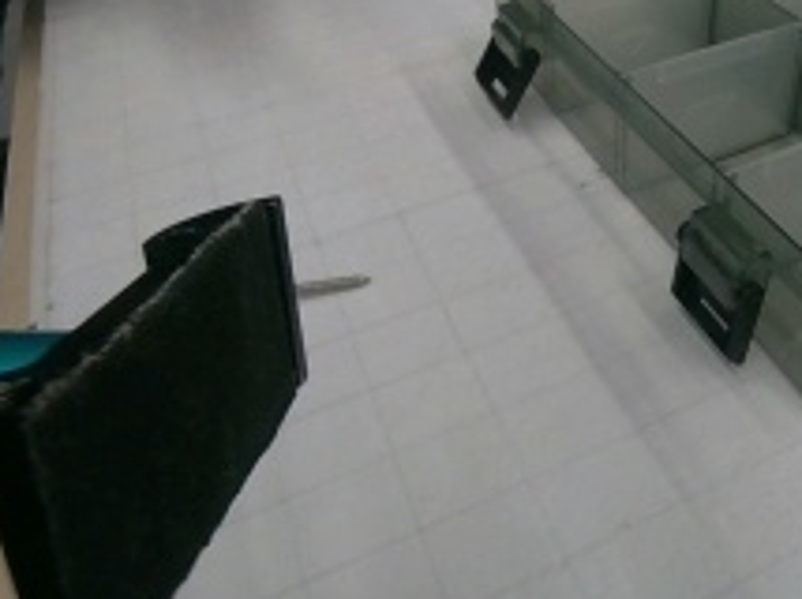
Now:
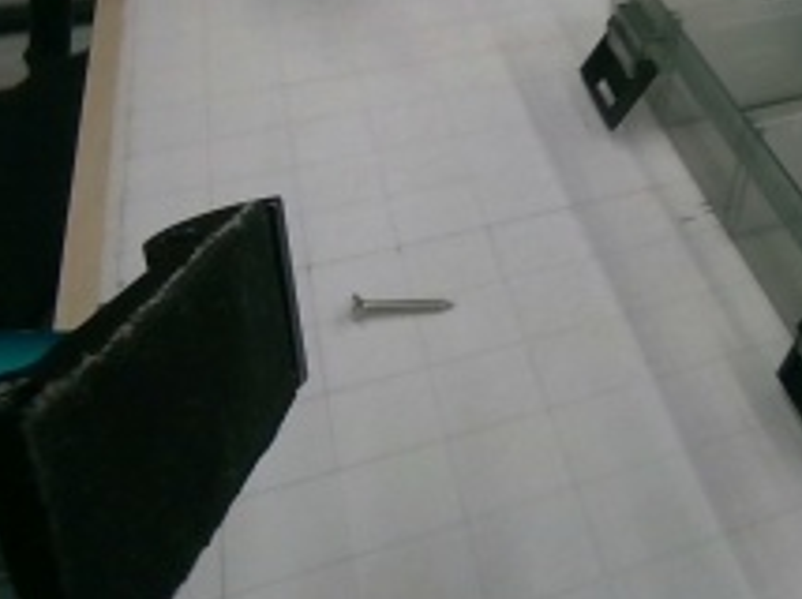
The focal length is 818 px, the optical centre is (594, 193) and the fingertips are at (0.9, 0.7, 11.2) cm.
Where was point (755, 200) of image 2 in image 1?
[635, 145]
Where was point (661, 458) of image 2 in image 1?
[572, 378]
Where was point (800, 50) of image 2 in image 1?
[671, 27]
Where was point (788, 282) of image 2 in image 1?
[672, 210]
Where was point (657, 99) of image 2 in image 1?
[546, 88]
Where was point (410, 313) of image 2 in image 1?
[331, 291]
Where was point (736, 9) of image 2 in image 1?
out of view
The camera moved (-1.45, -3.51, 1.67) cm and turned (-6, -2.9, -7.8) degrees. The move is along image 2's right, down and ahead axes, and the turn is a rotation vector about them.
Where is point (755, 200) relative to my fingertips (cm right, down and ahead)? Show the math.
Same point in image 1: (635, 145)
Lens distortion: small
With the camera's turn undone = (635, 145) rotated by (6, 2.9, 7.8) degrees = (689, 67)
Parallax in y = 67 - 200 = -133 px
Pixels from centre = 67 - 193 = -126 px
Depth = (focal length * move down - pixels from centre * move ahead) / parallax = (818 * (-3.51) - (-126) * 1.67) / (-133) = (-2871.18 - (-210.42)) / (-133) = -2660.76 / (-133) = 20.0 cm
Right of the camera = (x - centre x) * depth / focal length = (755 - 594) * 20.0 / 818 = 3.9 cm
Down from the camera = (y - centre y) * depth / focal length = (200 - 193) * 20.0 / 818 = 0.2 cm
From the fingertips = (right, down, depth) - fingertips = (3.9, 0.2, 20.0) - (0.9, 0.7, 11.2) = (3.0, -0.5, 8.8) cm
Is that point where the fingertips would close? no
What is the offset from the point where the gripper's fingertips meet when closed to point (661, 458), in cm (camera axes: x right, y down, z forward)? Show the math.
Same point in image 1: (572, 378)
Lens distortion: small
With the camera's turn undone = (572, 378) rotated by (6, 2.9, 7.8) degrees = (595, 288)
Parallax in y = 288 - 458 = -170 px
Pixels from centre = 288 - 193 = 95 px
Depth = (focal length * move down - pixels from centre * move ahead) / parallax = (818 * (-3.51) - 95 * 1.67) / (-170) = (-2871.18 - 158.65) / (-170) = -3029.83 / (-170) = 17.8 cm
Right of the camera = (x - centre x) * depth / focal length = (661 - 594) * 17.8 / 818 = 1.5 cm
Down from the camera = (y - centre y) * depth / focal length = (458 - 193) * 17.8 / 818 = 5.8 cm
From the fingertips = (right, down, depth) - fingertips = (1.5, 5.8, 17.8) - (0.9, 0.7, 11.2) = (0.6, 5.1, 6.6) cm
Is that point where the fingertips would close? no
